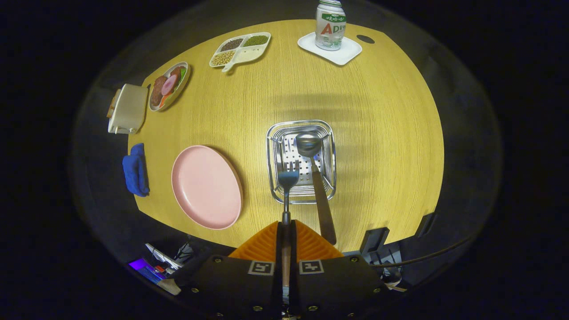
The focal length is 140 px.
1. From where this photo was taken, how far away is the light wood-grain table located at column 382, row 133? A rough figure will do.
229 mm.
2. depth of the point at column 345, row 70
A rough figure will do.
231 mm.
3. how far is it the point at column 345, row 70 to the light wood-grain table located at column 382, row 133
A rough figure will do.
174 mm.
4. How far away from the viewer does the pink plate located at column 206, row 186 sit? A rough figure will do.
278 mm.
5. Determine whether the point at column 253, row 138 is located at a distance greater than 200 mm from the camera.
Yes.
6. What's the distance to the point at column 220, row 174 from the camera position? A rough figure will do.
269 mm.
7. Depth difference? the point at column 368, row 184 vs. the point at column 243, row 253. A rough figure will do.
157 mm.
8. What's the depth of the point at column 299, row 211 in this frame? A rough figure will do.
258 mm.
